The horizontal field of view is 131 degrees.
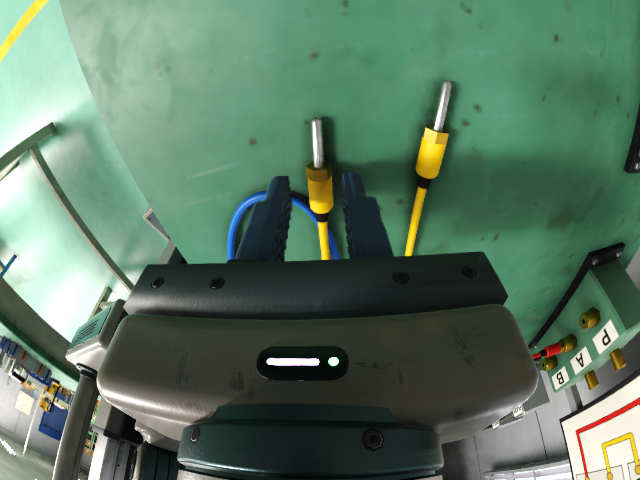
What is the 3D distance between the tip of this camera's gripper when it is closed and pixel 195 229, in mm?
109

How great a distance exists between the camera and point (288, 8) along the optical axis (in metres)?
0.108

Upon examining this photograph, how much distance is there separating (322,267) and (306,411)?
4.2 cm

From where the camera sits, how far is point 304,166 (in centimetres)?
17.2

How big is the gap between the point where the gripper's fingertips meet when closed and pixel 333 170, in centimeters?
2.2

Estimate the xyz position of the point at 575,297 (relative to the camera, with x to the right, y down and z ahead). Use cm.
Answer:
(34.1, 7.7, 25.7)

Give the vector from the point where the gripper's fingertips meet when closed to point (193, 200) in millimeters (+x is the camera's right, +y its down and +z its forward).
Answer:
(-90, 1, 27)

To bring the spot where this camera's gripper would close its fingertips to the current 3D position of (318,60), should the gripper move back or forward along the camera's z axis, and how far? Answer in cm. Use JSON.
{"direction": "back", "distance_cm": 3.3}

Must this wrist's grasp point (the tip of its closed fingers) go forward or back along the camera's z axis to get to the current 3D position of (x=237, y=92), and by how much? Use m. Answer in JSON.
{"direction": "back", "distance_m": 0.022}

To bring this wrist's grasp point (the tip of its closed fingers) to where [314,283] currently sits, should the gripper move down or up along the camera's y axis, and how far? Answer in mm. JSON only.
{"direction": "down", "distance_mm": 41}

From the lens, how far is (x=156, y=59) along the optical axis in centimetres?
12.0

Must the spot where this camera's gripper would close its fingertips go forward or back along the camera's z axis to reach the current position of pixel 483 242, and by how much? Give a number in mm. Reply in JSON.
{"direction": "forward", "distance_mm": 53}

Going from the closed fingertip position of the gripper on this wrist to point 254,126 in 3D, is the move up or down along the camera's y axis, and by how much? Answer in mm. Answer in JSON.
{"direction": "up", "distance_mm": 38}

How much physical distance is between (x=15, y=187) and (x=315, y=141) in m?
2.152

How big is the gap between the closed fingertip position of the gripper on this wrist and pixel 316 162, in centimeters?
1.6

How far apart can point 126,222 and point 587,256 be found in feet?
5.440

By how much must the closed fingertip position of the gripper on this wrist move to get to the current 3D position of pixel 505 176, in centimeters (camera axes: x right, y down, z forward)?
(13.9, -1.7, 1.0)

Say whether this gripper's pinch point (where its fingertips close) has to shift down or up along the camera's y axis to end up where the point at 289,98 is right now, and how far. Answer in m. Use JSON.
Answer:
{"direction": "up", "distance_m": 0.050}

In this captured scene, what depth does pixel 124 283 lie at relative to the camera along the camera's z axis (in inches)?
49.82

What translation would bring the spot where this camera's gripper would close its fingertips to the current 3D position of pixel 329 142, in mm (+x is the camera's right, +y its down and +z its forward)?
(8, -29, 0)
